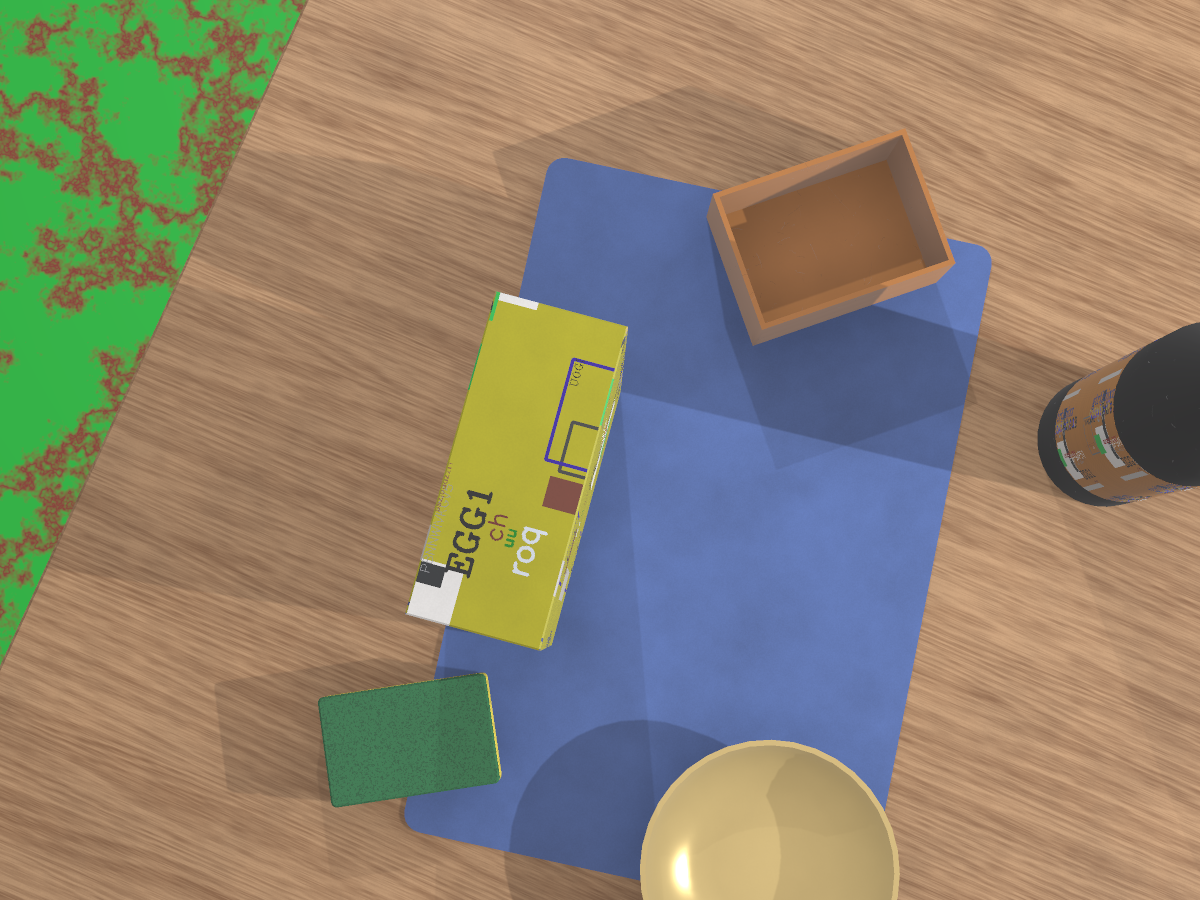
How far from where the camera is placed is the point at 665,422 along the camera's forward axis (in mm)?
1022

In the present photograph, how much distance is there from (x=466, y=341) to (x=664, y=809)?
0.288m

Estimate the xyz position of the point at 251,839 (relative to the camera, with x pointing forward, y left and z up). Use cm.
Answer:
(99.9, 19.6, -21.9)

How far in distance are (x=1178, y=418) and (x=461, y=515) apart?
1.085 ft

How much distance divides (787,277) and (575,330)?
26.2 centimetres

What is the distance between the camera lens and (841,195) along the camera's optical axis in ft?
3.387

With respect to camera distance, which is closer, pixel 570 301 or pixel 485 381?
pixel 485 381

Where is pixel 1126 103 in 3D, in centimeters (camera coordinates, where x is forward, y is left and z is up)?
(104.3, -30.9, 20.4)

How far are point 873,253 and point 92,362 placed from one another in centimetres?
94.1

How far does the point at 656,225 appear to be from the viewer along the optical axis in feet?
3.390

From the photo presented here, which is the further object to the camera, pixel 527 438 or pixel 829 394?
pixel 829 394

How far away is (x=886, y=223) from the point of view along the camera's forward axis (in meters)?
1.031

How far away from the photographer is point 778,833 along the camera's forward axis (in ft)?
3.266

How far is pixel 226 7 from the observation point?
1.746 m

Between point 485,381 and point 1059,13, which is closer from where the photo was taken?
point 485,381

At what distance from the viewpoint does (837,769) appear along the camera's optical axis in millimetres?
973

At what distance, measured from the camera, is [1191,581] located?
1016 millimetres
